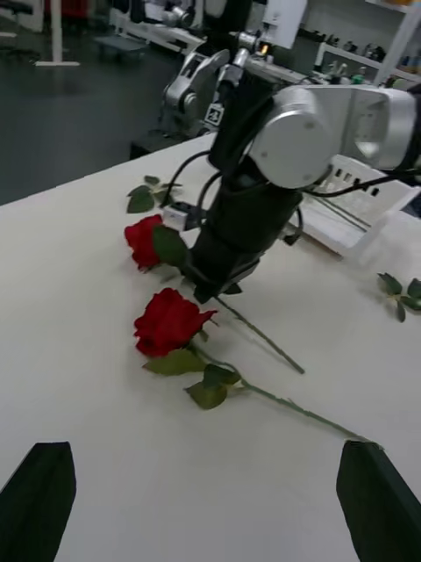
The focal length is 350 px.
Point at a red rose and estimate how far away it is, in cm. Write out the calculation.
Position in the image: (168, 320)
Endpoints: (143, 352), (187, 300)
Apparent size = sqrt((187 - 143)**2 + (352 - 300)**2) = 68 px
Actual size ~ 7.8 cm
Depth = focal length * actual size / apparent size = 350 * 7.8 / 68 = 40.1 cm
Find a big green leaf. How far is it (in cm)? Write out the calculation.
Position in the image: (177, 362)
Endpoints: (144, 367), (200, 359)
Apparent size = sqrt((200 - 144)**2 + (367 - 359)**2) = 57 px
Actual size ~ 6.2 cm
Depth = focal length * actual size / apparent size = 350 * 6.2 / 57 = 38.1 cm
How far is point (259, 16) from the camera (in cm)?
186.3
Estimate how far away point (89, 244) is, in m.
0.531
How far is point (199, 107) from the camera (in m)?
2.090
